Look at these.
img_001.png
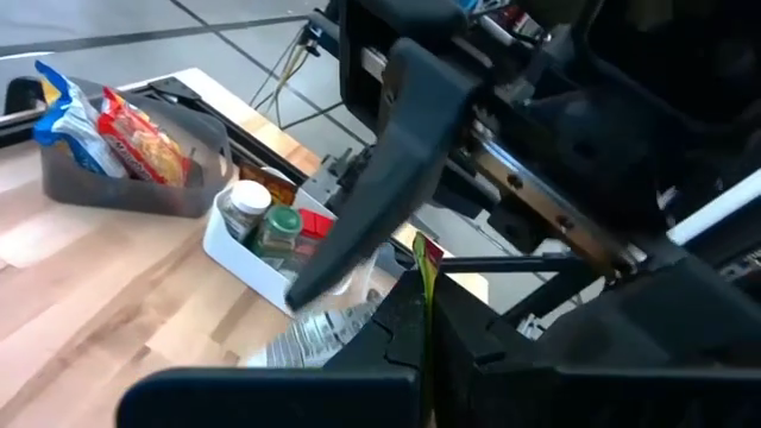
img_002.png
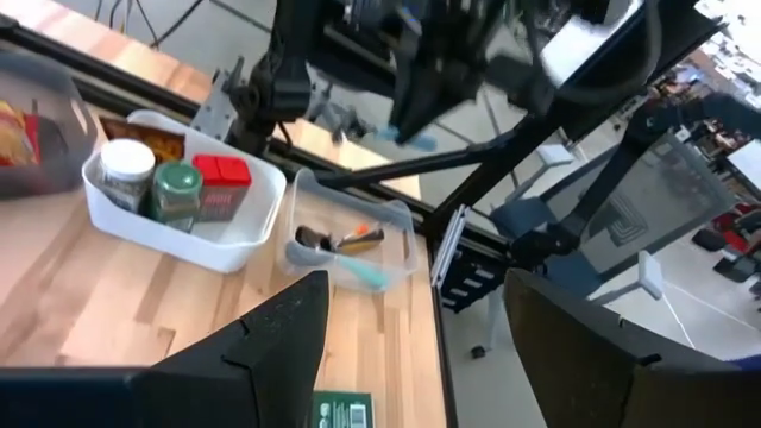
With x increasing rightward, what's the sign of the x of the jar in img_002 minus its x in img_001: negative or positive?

negative

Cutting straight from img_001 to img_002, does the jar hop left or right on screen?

left

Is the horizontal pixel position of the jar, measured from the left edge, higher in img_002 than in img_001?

no

